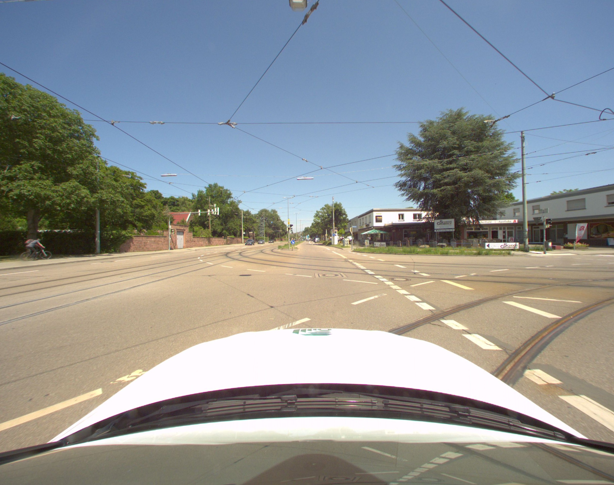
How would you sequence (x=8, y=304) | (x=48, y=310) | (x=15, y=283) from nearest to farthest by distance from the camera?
1. (x=48, y=310)
2. (x=8, y=304)
3. (x=15, y=283)

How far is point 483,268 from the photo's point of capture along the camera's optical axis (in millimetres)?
11463

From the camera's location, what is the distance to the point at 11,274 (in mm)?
10734

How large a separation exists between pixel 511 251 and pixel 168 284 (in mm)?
26051

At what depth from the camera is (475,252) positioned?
71.4 feet

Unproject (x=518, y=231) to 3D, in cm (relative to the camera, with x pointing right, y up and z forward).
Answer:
(3425, 171, 3829)

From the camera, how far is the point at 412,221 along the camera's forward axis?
147ft

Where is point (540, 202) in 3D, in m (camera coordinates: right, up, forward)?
(34.10, 5.68, 34.42)

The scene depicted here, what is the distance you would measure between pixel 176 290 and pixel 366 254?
64.6 feet

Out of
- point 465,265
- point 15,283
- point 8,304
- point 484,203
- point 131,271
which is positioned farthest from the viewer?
point 484,203

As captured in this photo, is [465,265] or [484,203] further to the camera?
[484,203]

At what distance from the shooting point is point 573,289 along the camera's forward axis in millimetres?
6640

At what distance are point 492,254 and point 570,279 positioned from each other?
48.3ft

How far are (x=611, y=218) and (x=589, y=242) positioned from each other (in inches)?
143

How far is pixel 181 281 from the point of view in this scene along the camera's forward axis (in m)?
8.48

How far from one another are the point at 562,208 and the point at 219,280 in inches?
1735

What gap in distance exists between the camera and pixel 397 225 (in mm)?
40783

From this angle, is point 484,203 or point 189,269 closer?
point 189,269

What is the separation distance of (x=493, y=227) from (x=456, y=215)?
1419 centimetres

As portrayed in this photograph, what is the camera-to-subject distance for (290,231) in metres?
34.8

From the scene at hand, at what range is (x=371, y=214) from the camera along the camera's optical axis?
46781 mm

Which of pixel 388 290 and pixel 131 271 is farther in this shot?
pixel 131 271

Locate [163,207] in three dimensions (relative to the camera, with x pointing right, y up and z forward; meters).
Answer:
(-45.76, 10.92, 76.60)
